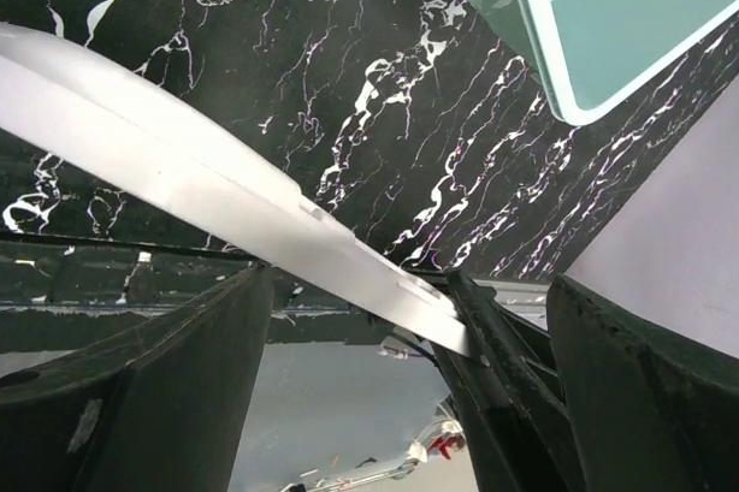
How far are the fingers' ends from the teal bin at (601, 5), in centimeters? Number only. 31.8
